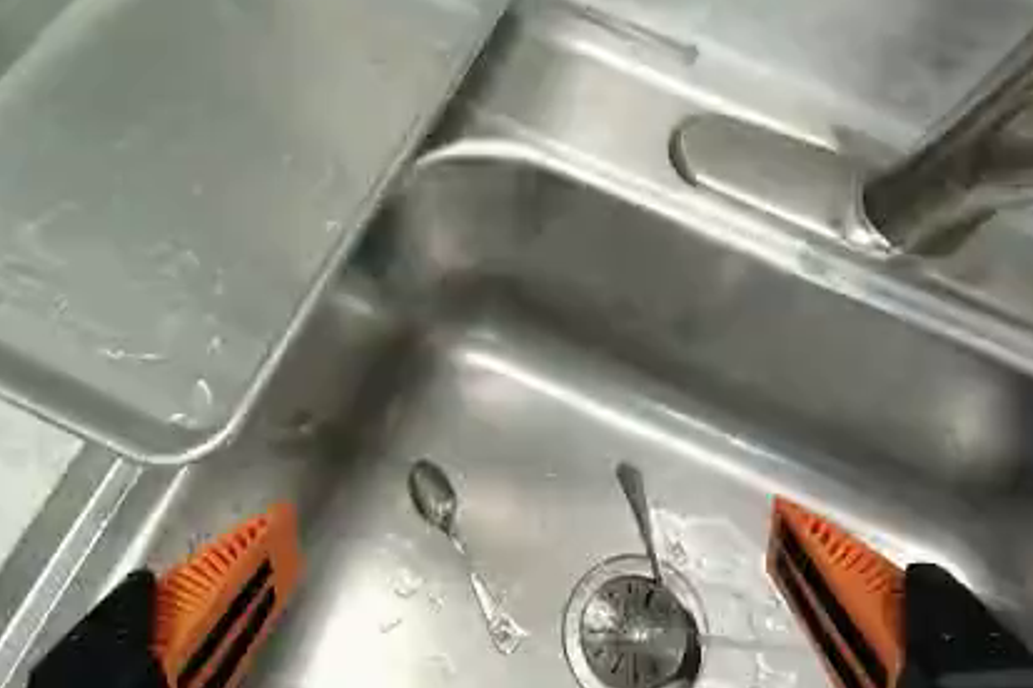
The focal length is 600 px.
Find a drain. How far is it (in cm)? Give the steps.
Pixel: (632, 641)
Edge pixels: (565, 635), (694, 635)
Apparent span = 694 - 565 = 129 px
Physical span ≈ 10.1 cm
Depth = focal length × physical span / apparent span = 600 × 10.1 / 129 = 47.0 cm
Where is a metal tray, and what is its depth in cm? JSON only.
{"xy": [116, 185], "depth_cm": 28.8}
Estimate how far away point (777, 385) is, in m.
0.41
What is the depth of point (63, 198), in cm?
28.4
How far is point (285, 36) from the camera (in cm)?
32.6
